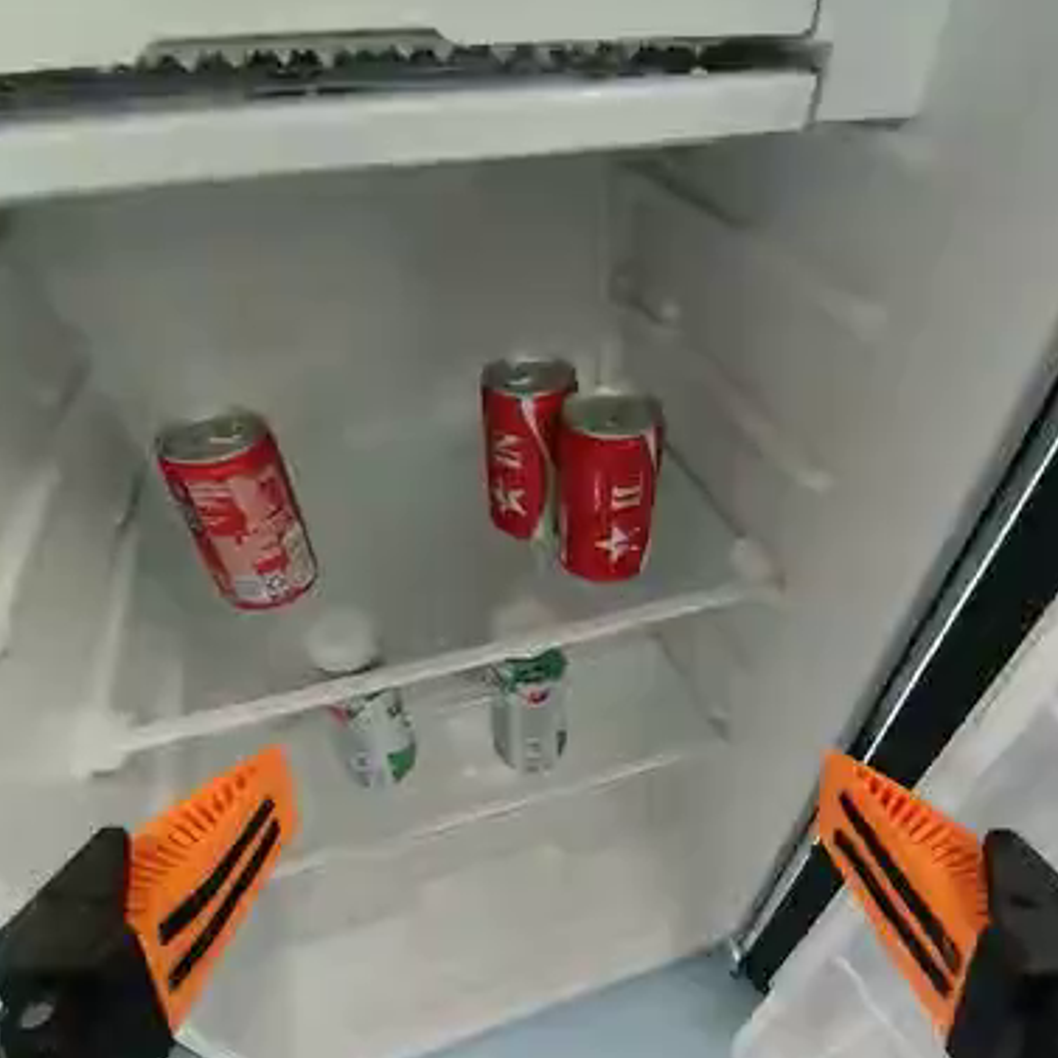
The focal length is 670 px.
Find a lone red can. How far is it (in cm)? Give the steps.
Position in the image: (239, 512)
Endpoints: (202, 423), (289, 602)
Size in the image = sqrt((289 - 202)^2 + (602 - 423)^2) = 199 px
True size: about 10.6 cm
Distance from the camera = focal length * true size / size in the image = 670 * 10.6 / 199 = 35.7 cm
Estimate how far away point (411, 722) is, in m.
0.524
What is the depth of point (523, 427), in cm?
38.1
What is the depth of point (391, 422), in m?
0.544
